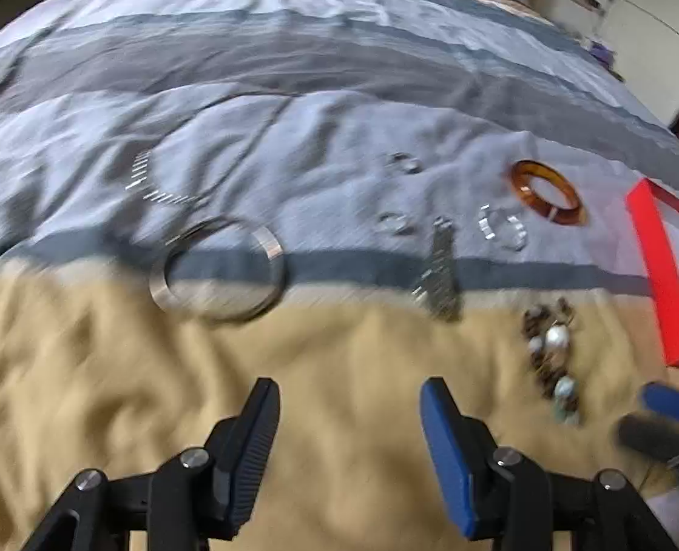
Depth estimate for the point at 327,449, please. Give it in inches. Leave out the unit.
5.8
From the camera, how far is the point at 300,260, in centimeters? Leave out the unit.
20.7
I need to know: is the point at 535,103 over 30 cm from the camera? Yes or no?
yes
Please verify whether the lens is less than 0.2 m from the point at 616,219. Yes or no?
no
